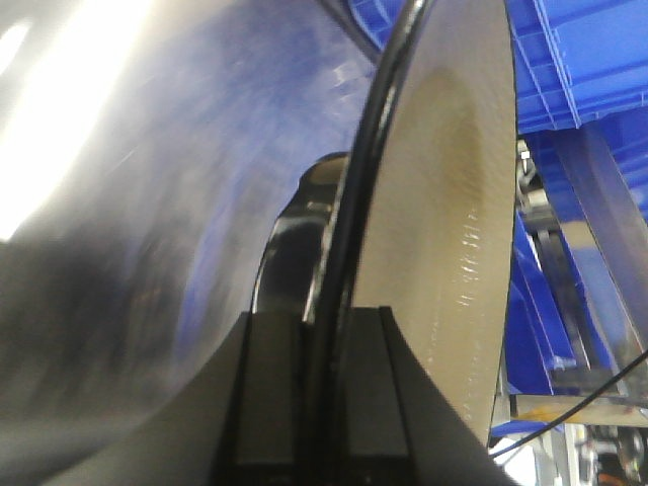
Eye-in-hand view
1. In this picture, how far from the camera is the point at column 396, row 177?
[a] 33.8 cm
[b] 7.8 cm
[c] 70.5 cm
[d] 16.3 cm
[d] 16.3 cm
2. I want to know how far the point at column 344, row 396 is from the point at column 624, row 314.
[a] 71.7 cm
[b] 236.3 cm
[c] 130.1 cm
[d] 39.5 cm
[a] 71.7 cm
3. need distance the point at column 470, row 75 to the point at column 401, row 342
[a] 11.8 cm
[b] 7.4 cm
[a] 11.8 cm
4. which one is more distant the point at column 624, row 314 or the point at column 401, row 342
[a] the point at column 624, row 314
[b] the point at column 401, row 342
[a] the point at column 624, row 314
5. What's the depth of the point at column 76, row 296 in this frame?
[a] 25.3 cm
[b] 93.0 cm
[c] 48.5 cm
[a] 25.3 cm
